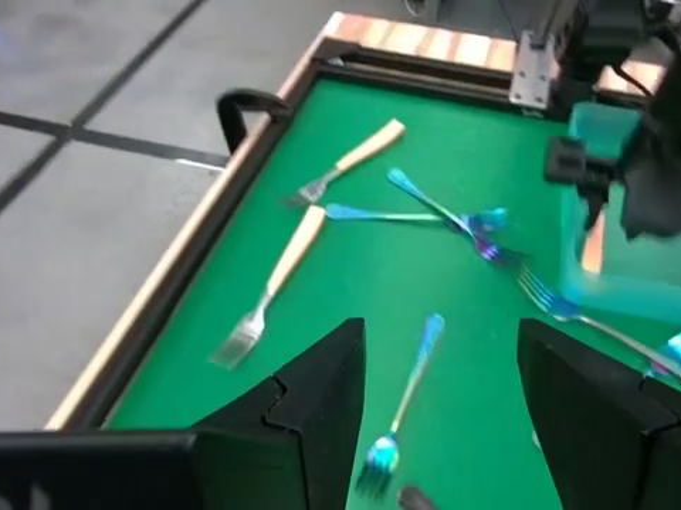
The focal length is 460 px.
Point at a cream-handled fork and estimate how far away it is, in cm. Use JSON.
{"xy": [240, 344], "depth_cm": 43.0}
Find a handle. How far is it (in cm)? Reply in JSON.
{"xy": [312, 220], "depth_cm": 50.9}
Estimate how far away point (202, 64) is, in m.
2.074
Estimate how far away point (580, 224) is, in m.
0.503
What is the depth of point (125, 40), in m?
2.164
